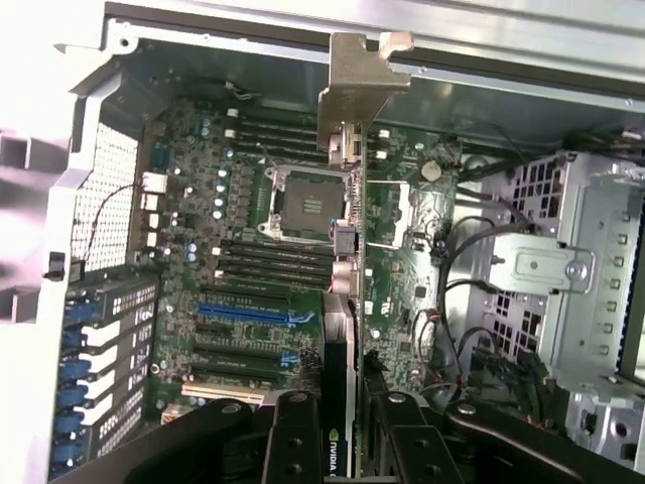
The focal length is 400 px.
From where the picture was taken, point (x=465, y=225) is about 41.0 centimeters away.
Point (x=235, y=361) has a depth from the camera of 40.4 centimeters.
Measured in 3D, the distance from point (x=285, y=439) to point (x=597, y=138) is 35.9 centimeters.
